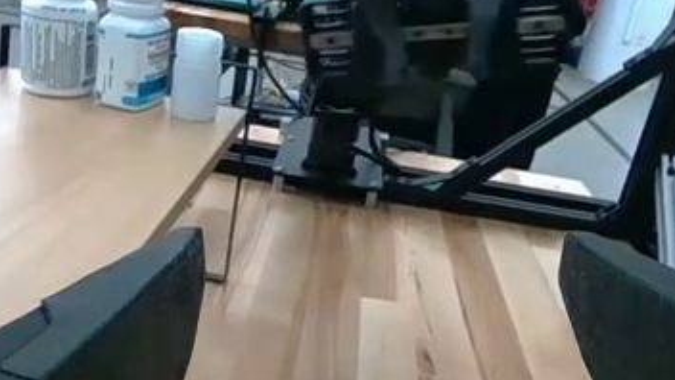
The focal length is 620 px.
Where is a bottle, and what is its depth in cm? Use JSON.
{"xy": [133, 29], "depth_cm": 42.1}
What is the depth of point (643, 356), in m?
0.083
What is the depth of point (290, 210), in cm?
67.1
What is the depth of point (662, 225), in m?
0.676
